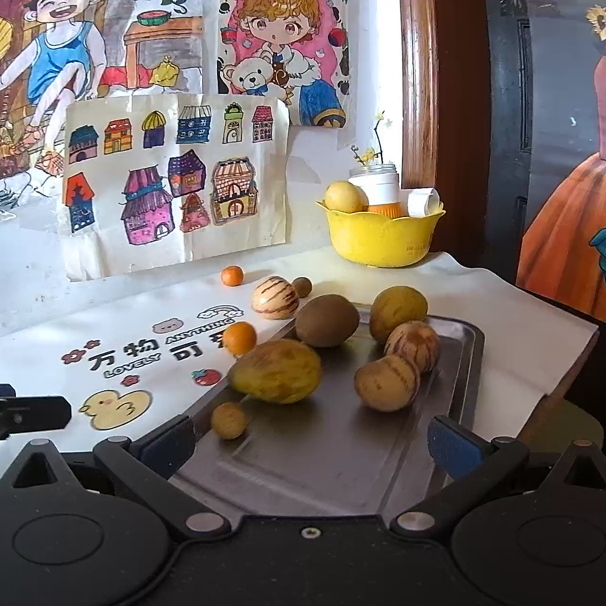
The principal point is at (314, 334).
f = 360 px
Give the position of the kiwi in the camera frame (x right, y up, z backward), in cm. (1.6, 1.0, -34.8)
